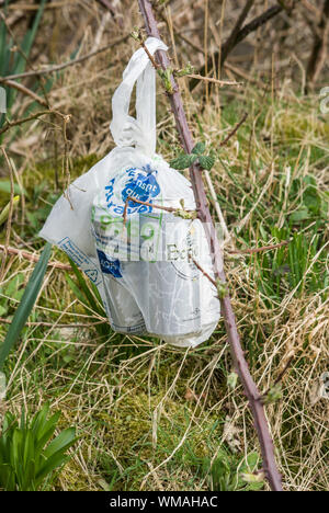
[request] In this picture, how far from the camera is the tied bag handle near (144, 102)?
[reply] 842 mm, roughly.
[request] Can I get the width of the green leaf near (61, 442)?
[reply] The green leaf near (61, 442): about 14 mm.
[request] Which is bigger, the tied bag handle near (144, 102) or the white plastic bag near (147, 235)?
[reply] The white plastic bag, in real size.
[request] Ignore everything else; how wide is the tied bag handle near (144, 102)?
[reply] 41 mm, roughly.
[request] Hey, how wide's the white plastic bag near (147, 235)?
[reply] The white plastic bag near (147, 235): about 142 mm.
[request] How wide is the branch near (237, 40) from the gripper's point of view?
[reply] Around 15 mm, I'd say.
